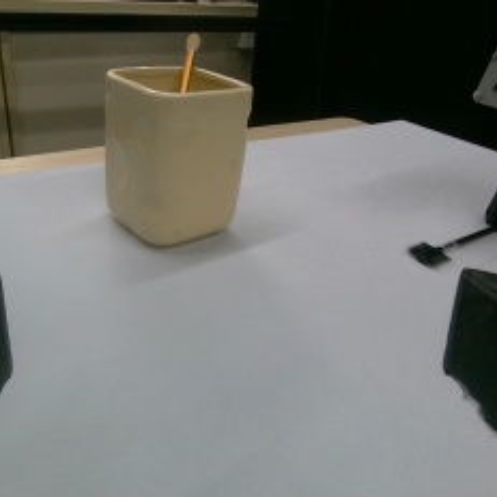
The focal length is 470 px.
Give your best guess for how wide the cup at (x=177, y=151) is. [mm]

Maybe 98 mm.

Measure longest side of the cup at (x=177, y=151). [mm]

137 mm or so.

